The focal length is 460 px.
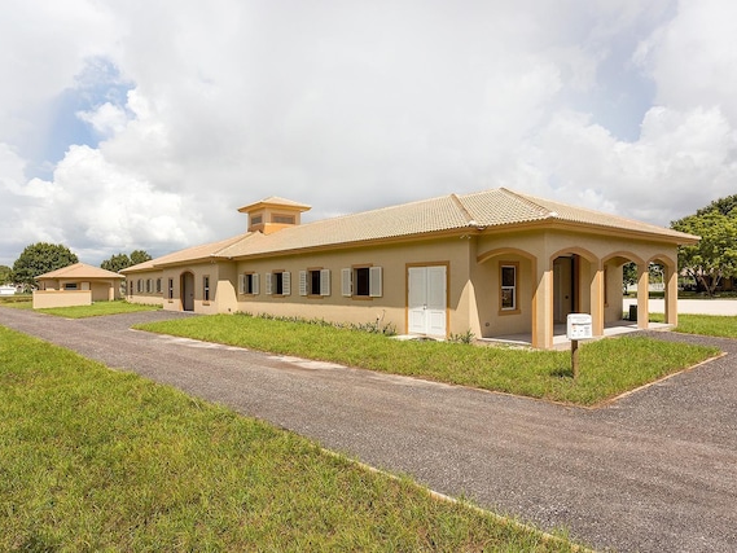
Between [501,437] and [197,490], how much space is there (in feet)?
12.2

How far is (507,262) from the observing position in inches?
582

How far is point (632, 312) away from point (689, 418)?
1484 cm

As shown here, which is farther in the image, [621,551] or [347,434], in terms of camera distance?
[347,434]

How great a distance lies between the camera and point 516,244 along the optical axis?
13004mm

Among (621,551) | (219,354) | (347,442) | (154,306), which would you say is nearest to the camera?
(621,551)

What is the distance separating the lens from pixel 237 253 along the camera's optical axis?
25.1 m

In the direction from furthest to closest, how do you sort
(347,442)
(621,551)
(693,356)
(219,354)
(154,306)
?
(154,306) → (219,354) → (693,356) → (347,442) → (621,551)

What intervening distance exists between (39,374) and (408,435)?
829cm

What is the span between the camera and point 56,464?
498cm

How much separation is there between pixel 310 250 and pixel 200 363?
30.0 feet

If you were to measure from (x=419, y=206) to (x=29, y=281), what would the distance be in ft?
265

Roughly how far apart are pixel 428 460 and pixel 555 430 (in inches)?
84.4

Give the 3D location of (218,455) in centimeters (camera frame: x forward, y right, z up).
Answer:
(515, -170, -202)

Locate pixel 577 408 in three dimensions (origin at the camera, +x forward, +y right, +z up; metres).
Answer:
(7.32, 3.33, -2.11)

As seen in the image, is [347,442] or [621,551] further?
[347,442]

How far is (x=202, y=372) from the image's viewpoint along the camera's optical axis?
10.1m

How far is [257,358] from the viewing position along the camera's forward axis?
12.2 m

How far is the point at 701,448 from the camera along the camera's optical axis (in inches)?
221

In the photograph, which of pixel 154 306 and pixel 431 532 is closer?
pixel 431 532

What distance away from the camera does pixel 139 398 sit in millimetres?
7548

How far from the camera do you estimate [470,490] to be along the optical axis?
14.5 feet

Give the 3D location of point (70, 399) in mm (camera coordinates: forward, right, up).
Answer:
(7575, -4974, -2054)
